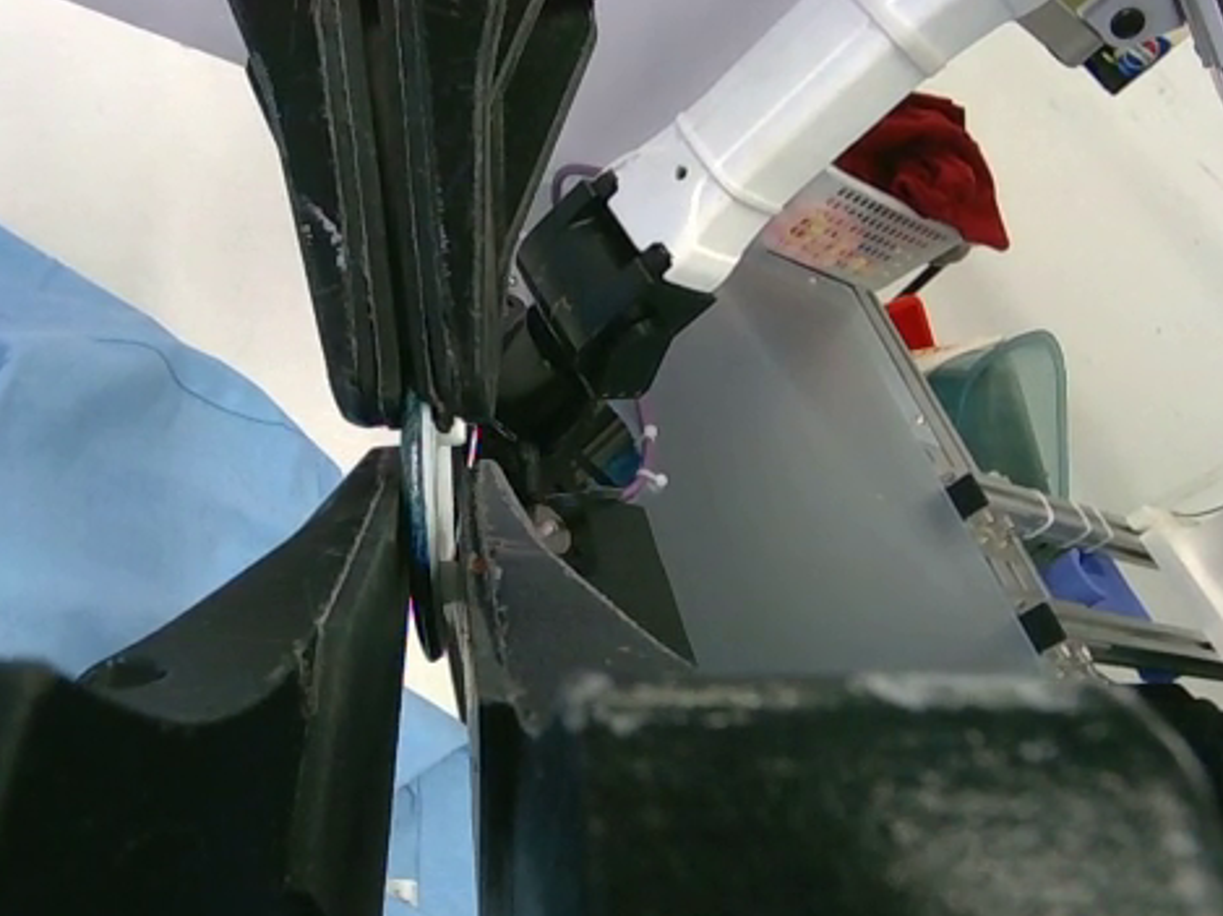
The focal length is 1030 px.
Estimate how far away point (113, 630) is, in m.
0.301
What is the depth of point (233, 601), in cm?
9.1
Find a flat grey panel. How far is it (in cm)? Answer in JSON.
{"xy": [812, 481], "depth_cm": 73.7}
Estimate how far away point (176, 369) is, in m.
0.416
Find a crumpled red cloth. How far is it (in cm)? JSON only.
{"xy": [934, 168], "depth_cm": 91.0}
